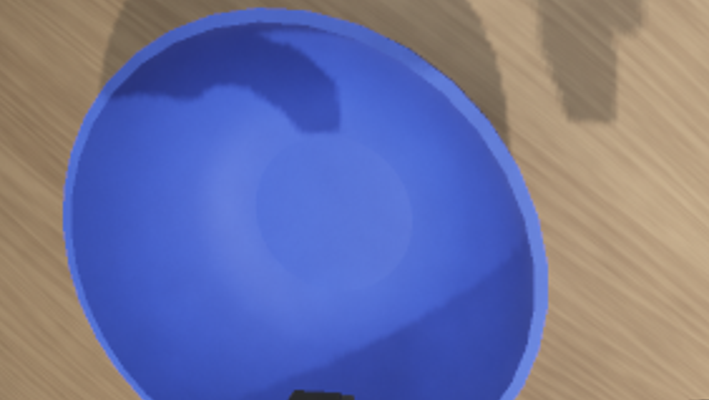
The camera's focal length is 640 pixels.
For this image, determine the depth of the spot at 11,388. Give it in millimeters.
279 mm
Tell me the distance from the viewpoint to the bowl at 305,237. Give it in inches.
8.0 in
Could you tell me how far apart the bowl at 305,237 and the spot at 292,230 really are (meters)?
0.005 m
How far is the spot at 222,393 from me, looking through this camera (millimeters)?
195 mm
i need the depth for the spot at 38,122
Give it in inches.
8.7 in
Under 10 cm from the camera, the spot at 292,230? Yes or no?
No
